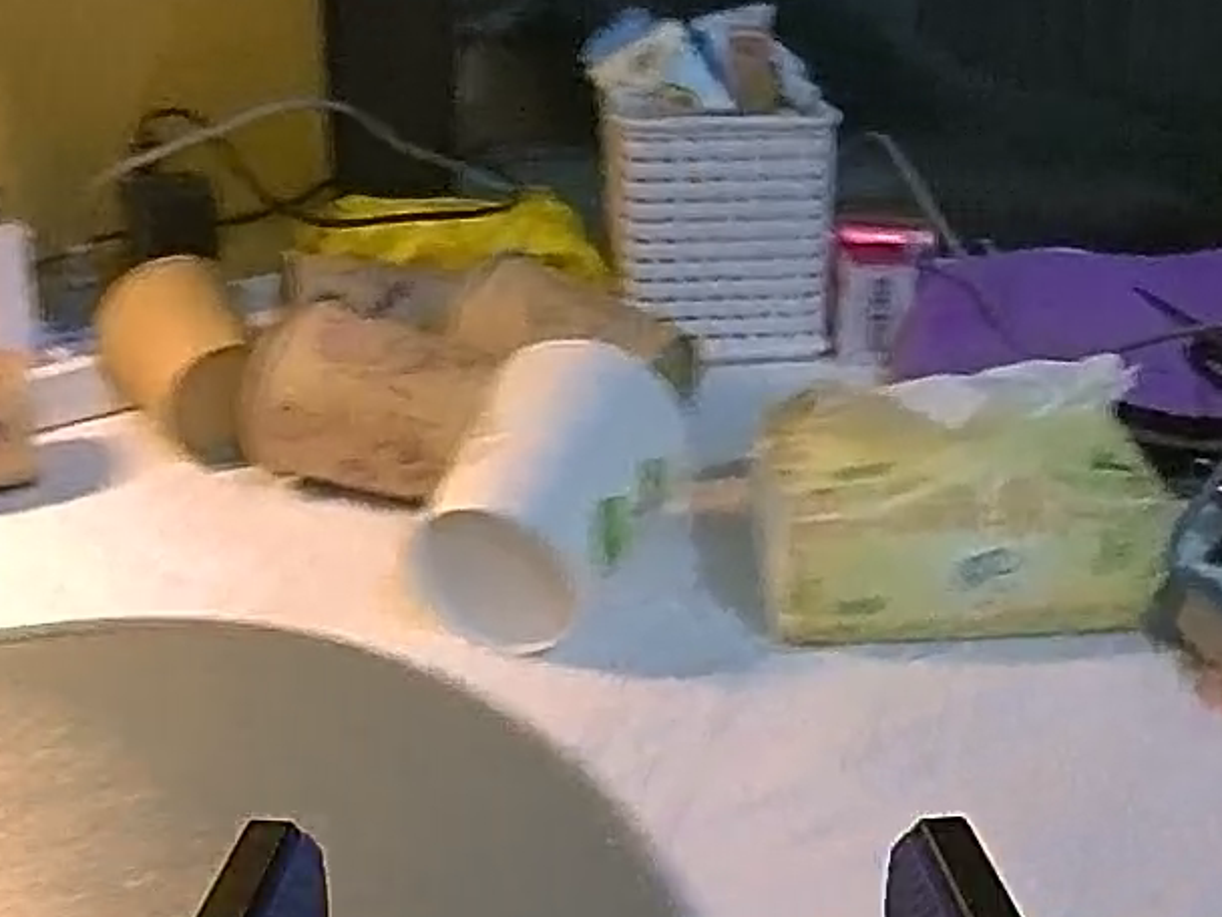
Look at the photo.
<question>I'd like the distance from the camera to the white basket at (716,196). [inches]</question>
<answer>21.0 in or so.</answer>
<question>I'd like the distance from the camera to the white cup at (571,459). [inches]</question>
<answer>14.2 in or so.</answer>
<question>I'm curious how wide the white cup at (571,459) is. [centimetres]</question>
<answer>Looks like 5.8 cm.</answer>
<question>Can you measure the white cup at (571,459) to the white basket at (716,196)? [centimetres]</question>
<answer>~22.2 cm</answer>
